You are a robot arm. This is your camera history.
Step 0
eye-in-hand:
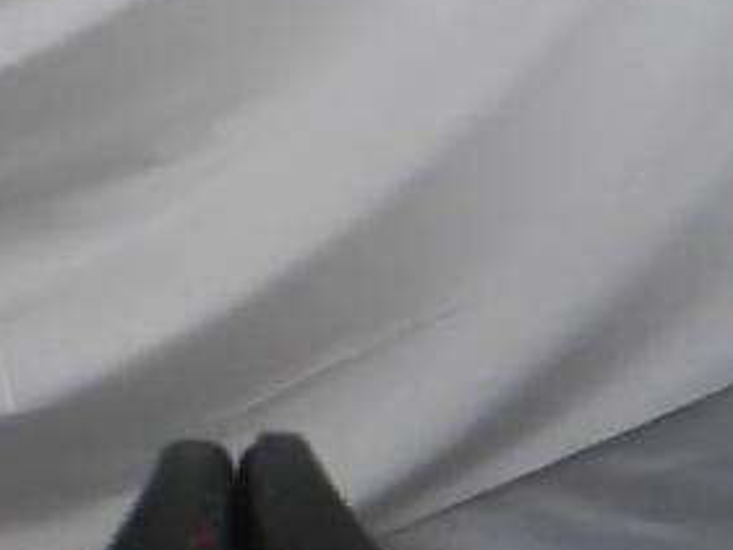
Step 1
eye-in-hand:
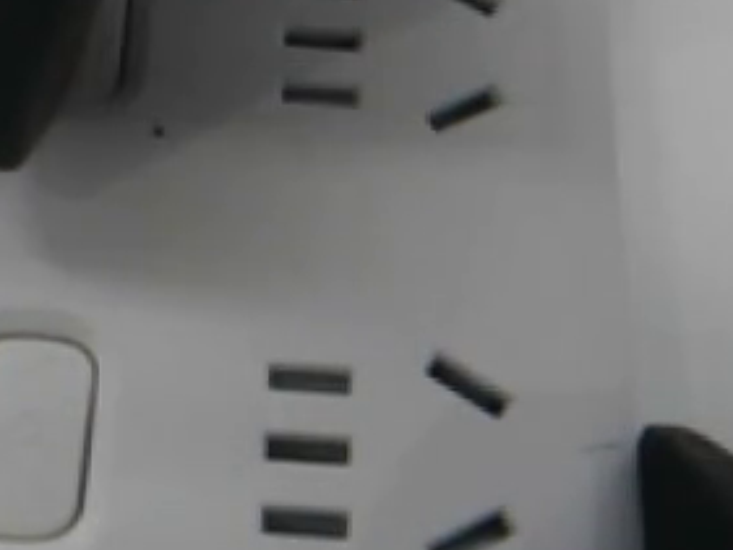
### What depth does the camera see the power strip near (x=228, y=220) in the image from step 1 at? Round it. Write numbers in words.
five inches

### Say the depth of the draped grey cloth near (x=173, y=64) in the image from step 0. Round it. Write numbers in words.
twenty-one inches

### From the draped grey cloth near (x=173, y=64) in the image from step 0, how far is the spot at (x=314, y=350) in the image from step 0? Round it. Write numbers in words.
six inches

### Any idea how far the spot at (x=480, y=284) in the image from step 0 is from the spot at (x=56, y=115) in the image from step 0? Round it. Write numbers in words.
eight inches

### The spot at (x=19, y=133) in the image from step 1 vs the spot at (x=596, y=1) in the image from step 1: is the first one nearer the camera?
yes

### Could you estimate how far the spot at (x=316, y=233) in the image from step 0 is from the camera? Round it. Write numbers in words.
twenty-three inches

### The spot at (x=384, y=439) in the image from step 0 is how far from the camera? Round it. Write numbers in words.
twenty-five inches

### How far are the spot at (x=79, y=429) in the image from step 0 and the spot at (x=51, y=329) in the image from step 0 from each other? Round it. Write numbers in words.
two inches

